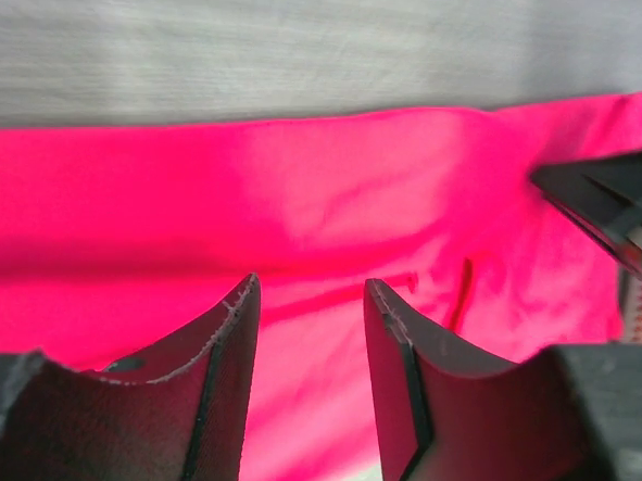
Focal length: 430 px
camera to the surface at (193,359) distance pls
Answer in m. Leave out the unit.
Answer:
0.078
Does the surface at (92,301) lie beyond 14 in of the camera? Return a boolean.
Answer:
False
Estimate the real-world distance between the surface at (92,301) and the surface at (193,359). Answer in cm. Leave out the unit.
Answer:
11.7
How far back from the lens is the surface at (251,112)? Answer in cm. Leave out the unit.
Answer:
19.3
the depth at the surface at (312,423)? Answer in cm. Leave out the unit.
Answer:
23.9
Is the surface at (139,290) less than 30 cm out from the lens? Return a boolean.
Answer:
True
